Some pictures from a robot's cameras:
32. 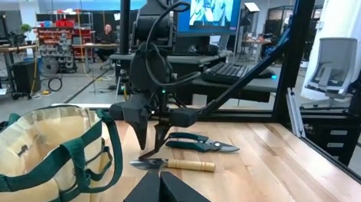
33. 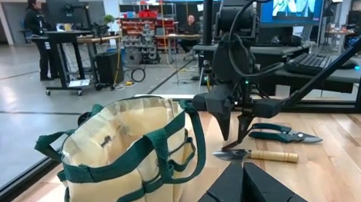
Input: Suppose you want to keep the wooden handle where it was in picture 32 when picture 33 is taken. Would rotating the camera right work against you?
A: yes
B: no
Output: B: no
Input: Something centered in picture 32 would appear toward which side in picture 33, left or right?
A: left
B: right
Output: B: right
